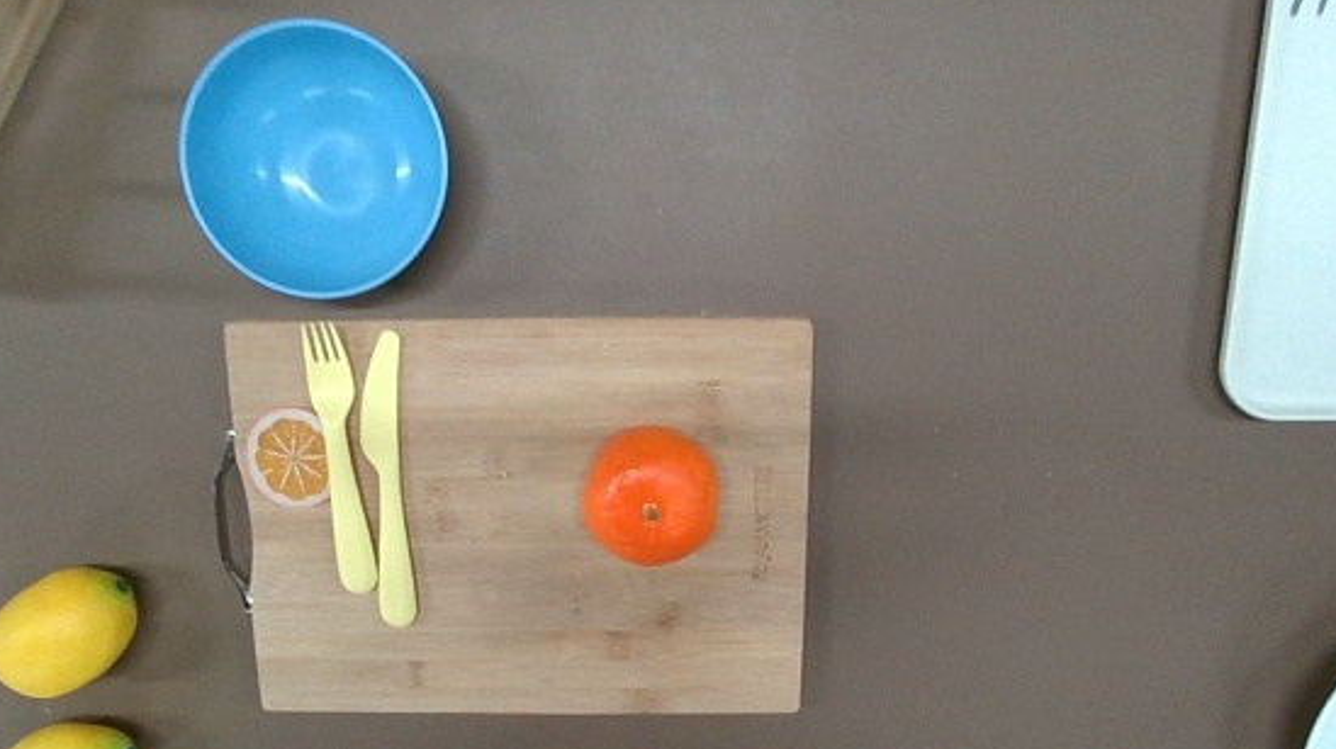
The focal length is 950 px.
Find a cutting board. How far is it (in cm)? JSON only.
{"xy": [539, 623], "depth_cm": 56.2}
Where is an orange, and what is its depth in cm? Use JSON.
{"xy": [653, 490], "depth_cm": 48.2}
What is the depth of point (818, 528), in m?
0.56
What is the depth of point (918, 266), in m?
0.53
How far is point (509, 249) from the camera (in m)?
0.53
